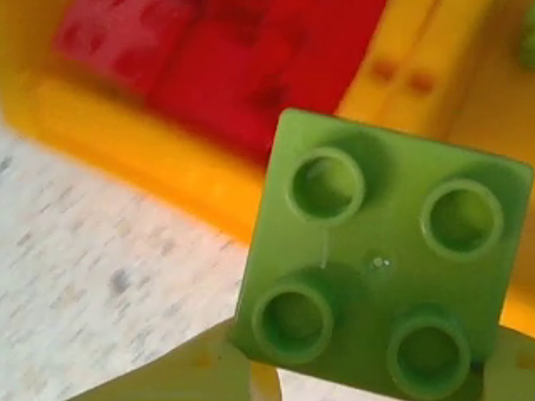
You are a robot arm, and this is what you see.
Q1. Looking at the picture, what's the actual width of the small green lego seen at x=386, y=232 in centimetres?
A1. The small green lego seen at x=386, y=232: about 3.2 centimeters.

